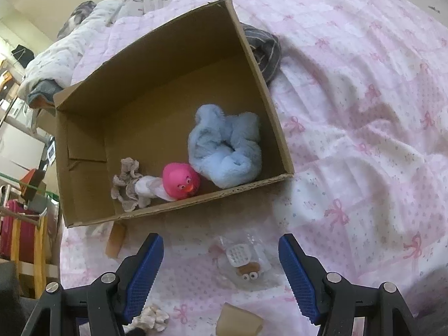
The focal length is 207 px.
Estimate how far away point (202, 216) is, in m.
0.23
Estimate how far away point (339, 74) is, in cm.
21.3
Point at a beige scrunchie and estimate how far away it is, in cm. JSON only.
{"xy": [128, 188], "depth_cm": 28.2}
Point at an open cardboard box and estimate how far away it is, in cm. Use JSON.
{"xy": [179, 80], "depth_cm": 26.6}
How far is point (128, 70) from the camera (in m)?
0.21
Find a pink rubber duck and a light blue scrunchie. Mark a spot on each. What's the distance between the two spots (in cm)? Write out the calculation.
Pink rubber duck: at (180, 182), depth: about 22.1 cm
Light blue scrunchie: at (226, 149), depth: about 21.2 cm
Gap across the image: about 6.0 cm
Depth gap = 22.1 - 21.2 = 0.9 cm
Total distance = sqrt(gap across the image^2 + depth gap^2) = sqrt(6.0^2 + 0.9^2) = 6.1 cm
